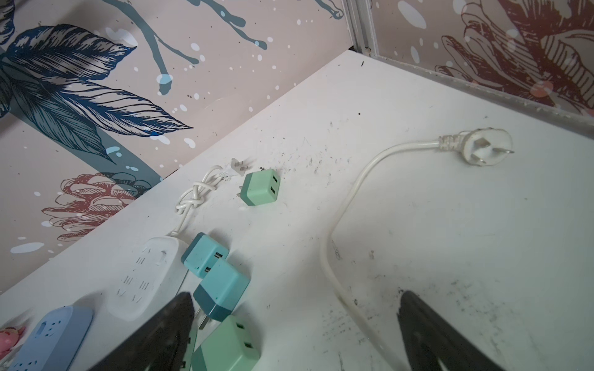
Question: Rotate the picture so its left edge becomes the top. Is the green plug at pixel (263,182) now above or below the white power strip at pixel (155,273)?
Answer: below

Question: Seen from the camera, is the motion right or left when the hand shifts sideways from where the white power strip at pixel (155,273) is to where the green plug at pixel (263,182) is?
Answer: right

